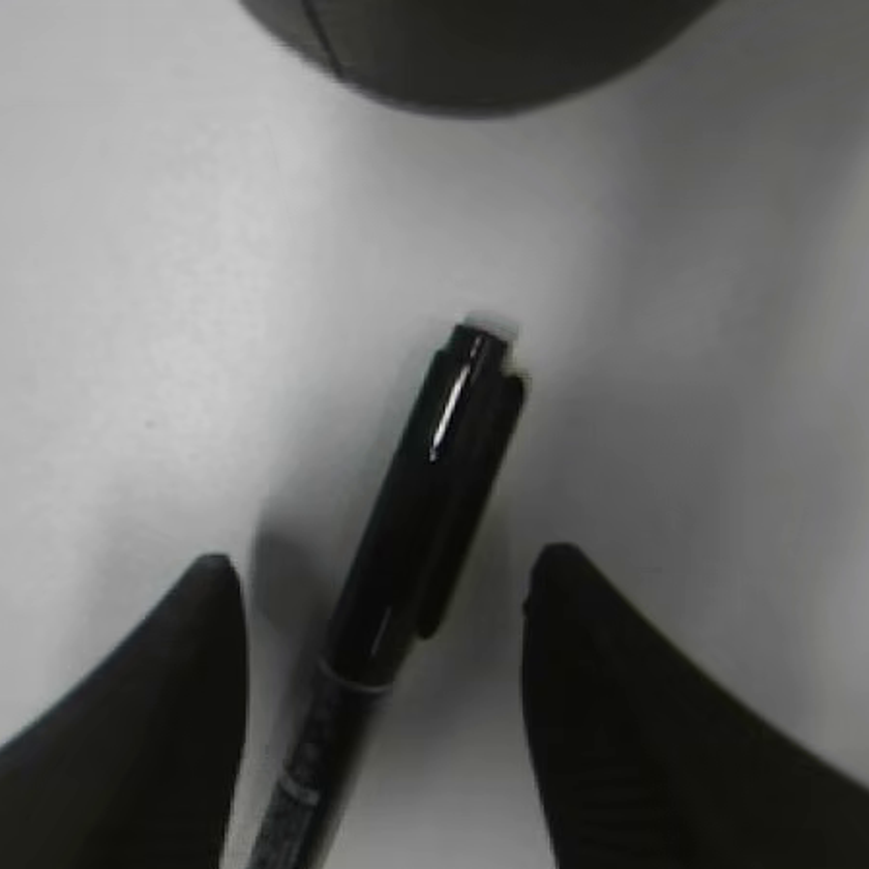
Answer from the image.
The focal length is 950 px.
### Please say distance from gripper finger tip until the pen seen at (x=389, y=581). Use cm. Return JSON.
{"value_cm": 0.7}

